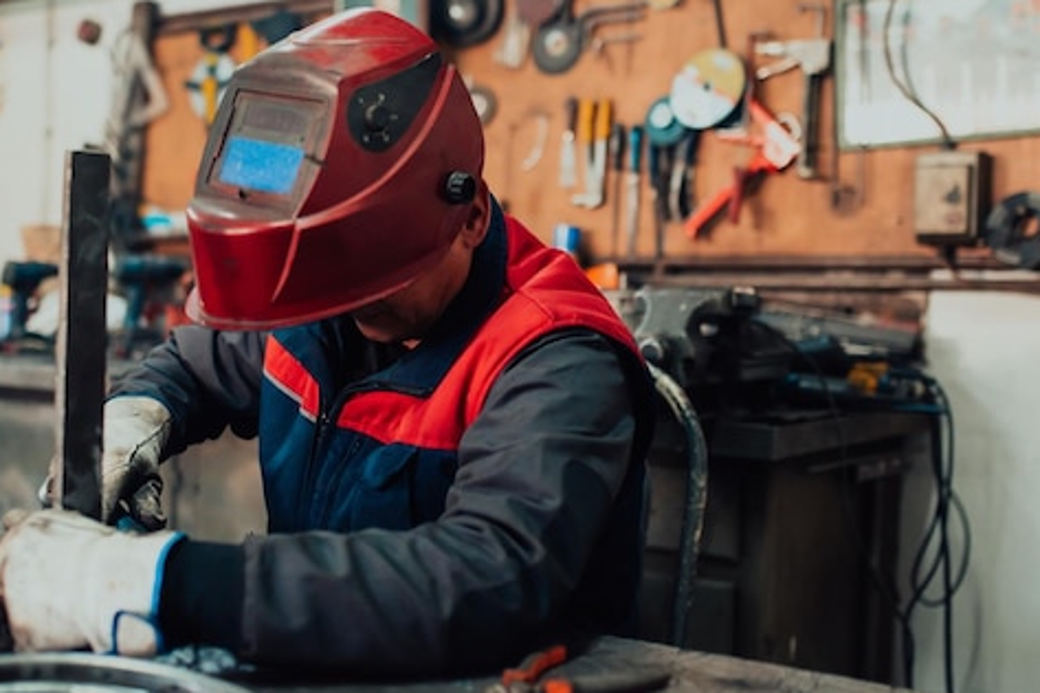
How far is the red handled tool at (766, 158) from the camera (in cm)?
276.2
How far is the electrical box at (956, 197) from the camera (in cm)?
249.5
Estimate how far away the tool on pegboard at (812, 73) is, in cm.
270.3
